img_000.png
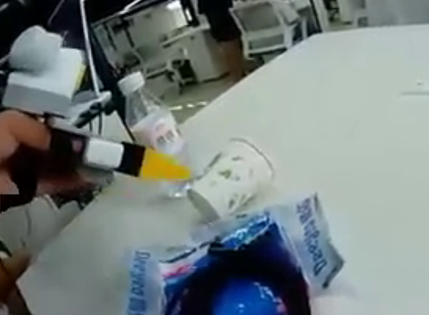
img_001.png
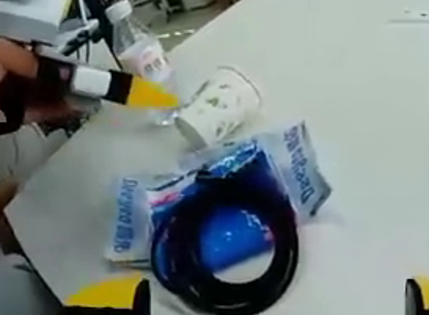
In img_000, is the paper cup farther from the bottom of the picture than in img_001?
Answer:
no
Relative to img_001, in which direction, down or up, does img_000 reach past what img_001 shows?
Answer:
up
